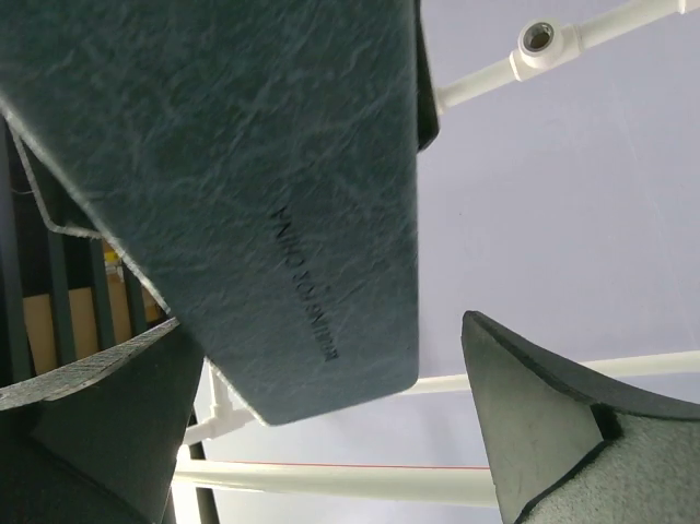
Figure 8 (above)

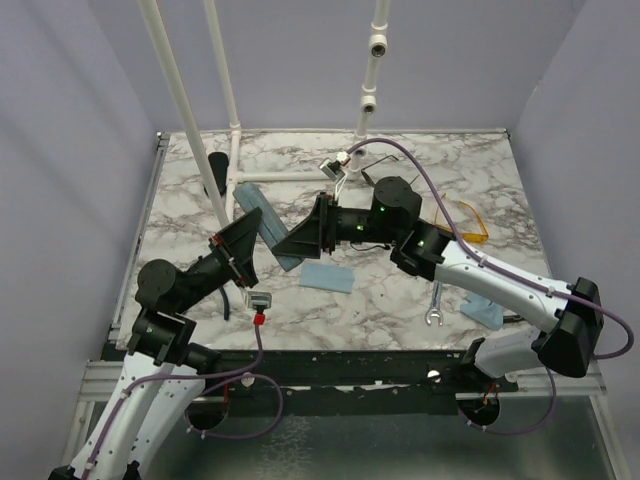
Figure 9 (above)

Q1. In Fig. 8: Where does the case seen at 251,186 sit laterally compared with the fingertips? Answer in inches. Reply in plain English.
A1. Looks like 0.5 in to the left.

